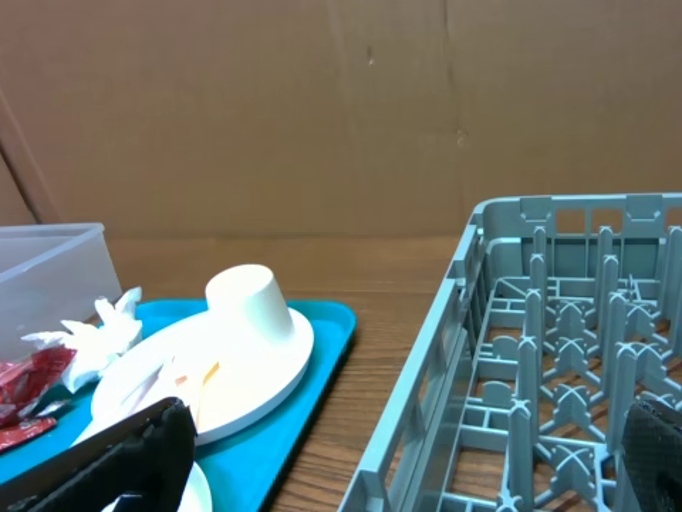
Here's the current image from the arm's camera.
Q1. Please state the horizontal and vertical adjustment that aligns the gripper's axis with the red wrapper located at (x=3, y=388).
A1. 335 millimetres left, then 187 millimetres down.

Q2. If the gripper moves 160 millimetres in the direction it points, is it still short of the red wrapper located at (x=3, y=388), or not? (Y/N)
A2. Y.

